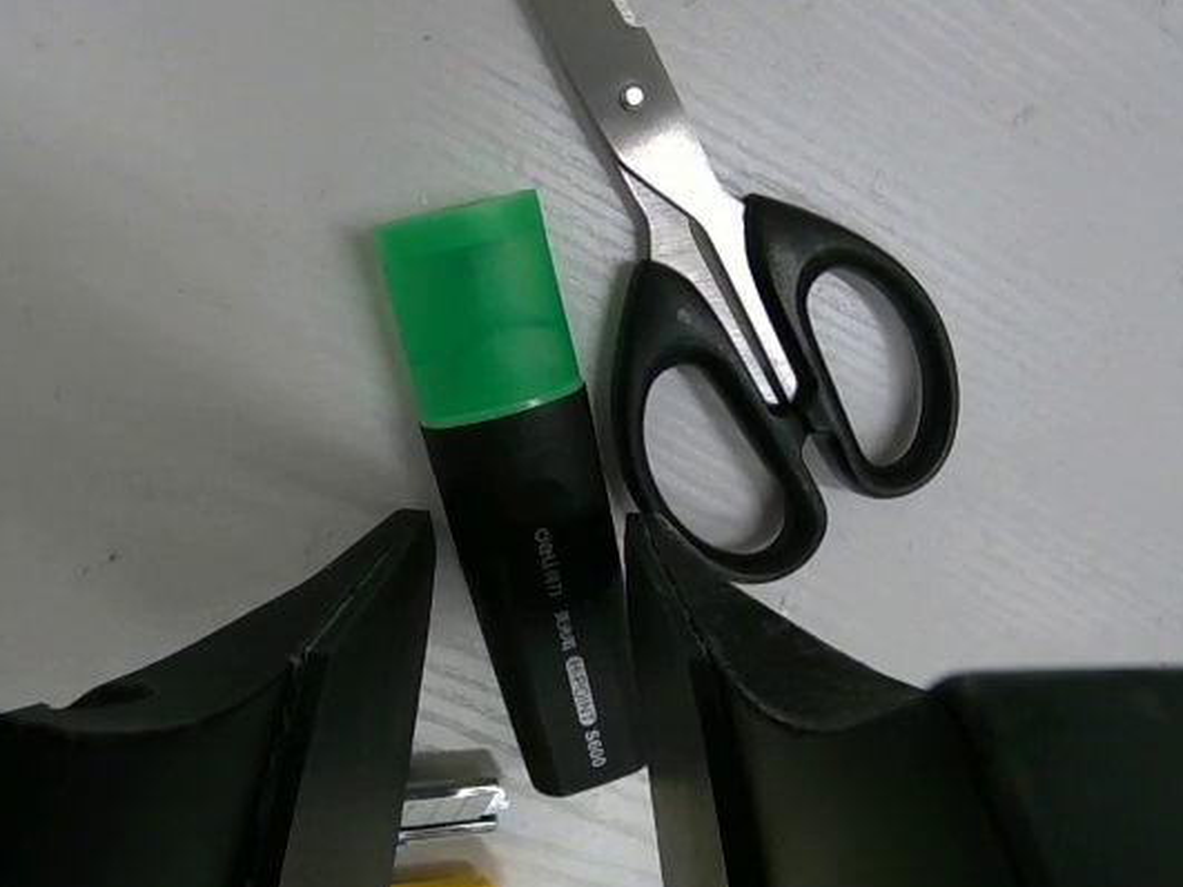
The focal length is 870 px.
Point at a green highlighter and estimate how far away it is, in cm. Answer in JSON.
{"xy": [471, 277], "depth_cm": 13.1}
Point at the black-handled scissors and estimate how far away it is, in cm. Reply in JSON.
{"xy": [718, 297], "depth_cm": 14.8}
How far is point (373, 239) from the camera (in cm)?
13.9
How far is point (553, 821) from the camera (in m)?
0.168
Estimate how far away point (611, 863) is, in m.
0.173
